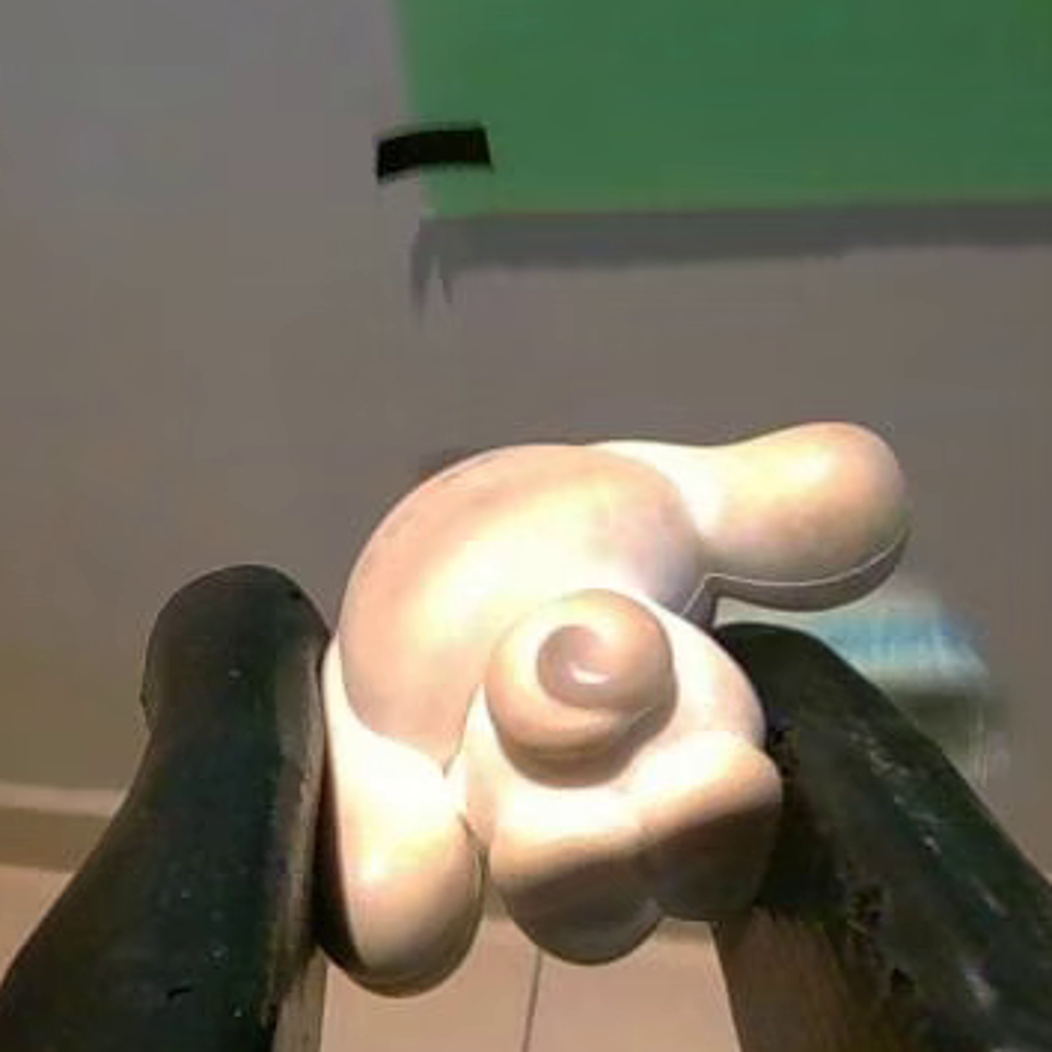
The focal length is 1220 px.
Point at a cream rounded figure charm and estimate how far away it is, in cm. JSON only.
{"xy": [542, 723], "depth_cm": 7.5}
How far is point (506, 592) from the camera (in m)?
0.08
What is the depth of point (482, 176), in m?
0.51
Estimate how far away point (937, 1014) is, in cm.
6.1
